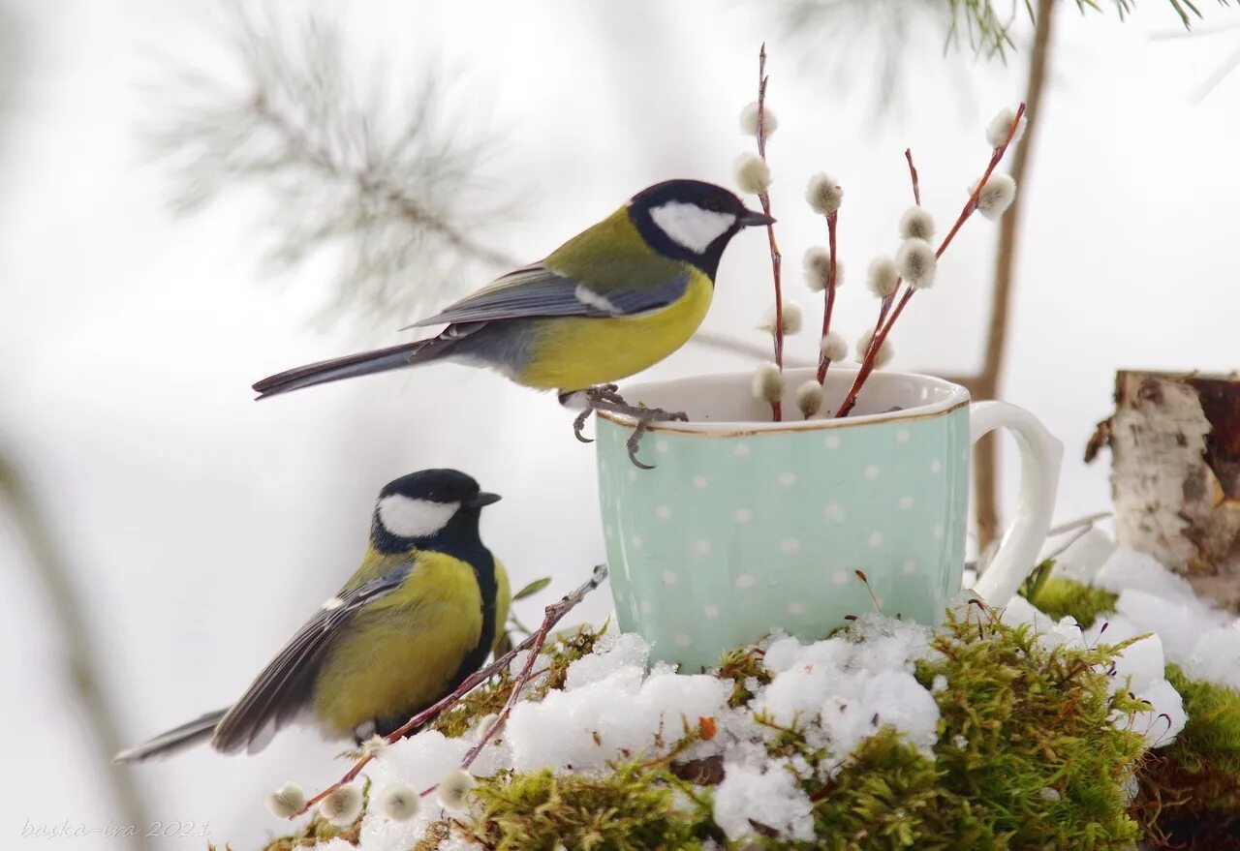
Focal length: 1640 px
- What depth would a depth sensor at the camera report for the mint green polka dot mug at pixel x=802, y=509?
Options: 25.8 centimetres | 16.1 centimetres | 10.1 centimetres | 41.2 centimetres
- 41.2 centimetres
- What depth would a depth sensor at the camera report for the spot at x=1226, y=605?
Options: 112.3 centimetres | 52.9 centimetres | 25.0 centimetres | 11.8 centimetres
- 52.9 centimetres
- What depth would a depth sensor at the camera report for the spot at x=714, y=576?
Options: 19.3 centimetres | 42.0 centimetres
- 42.0 centimetres
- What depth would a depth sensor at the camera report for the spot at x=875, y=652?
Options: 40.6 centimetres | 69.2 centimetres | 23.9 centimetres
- 40.6 centimetres
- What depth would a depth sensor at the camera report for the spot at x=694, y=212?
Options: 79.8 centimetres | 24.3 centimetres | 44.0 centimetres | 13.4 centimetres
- 44.0 centimetres
